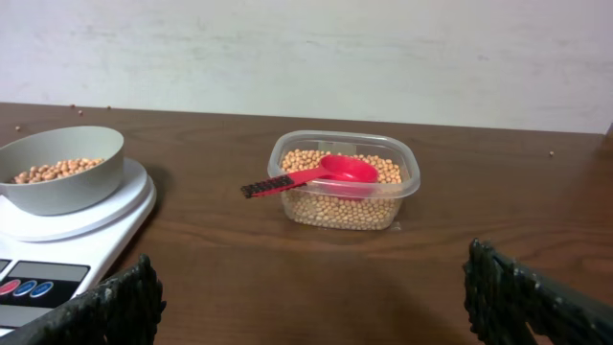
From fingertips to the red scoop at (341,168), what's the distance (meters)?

Roughly 0.25 m

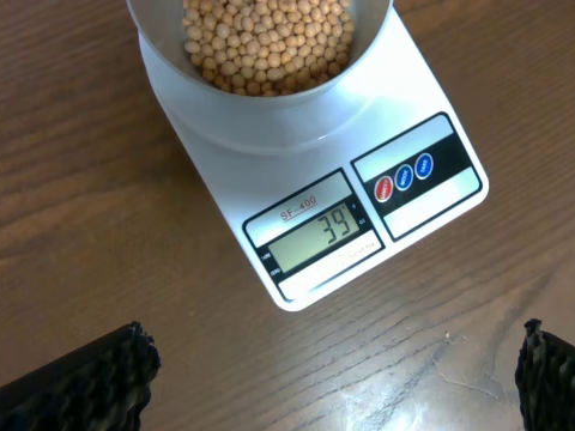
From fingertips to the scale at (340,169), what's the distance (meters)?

Roughly 0.15 m

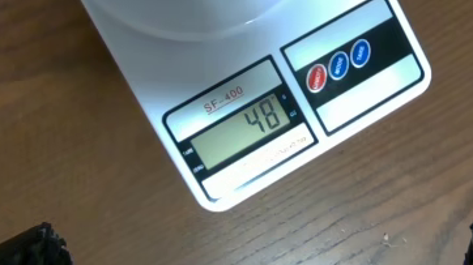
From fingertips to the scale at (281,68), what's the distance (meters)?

Roughly 0.15 m

